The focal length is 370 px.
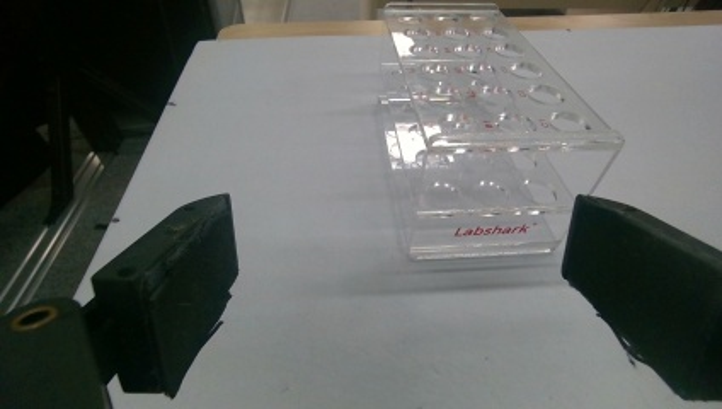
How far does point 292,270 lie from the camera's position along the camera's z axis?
18.3 cm

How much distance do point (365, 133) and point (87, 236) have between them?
3.461 ft

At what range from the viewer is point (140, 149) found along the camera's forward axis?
1.292m

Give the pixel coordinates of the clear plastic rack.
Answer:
[494, 145]

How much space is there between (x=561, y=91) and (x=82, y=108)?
1.332m

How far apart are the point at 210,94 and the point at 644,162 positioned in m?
0.327

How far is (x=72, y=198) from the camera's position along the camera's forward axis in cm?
104.1

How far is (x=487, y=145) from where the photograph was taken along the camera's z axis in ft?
0.473

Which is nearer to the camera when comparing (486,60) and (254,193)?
(486,60)

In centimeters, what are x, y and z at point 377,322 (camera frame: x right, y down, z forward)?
(0.7, 5.3, 16.5)

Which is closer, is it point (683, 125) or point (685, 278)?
point (685, 278)

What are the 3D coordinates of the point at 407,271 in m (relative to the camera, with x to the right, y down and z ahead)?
(0.024, 0.033, 0.184)

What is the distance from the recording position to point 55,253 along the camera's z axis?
0.948 metres

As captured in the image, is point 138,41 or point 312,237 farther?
point 138,41

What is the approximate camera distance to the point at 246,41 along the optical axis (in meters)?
0.380

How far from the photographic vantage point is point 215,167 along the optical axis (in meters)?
0.238

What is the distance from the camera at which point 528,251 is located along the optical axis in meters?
0.193

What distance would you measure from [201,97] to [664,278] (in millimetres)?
313
